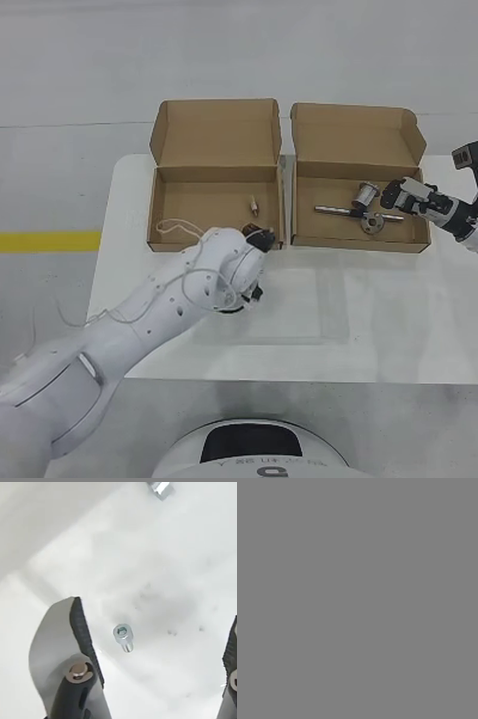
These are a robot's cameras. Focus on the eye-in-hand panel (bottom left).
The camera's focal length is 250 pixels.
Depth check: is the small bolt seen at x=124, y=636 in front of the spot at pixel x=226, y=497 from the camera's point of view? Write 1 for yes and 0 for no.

0

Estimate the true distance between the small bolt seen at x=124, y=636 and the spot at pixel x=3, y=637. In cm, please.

Best guess: 8.5 centimetres.

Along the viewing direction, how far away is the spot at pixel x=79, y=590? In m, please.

Around 0.161 metres.

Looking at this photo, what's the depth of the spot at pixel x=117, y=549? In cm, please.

Roughly 14.4 centimetres.

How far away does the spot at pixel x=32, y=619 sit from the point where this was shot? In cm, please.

Estimated at 17.7 centimetres.

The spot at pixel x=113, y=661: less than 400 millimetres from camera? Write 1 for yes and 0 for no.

1

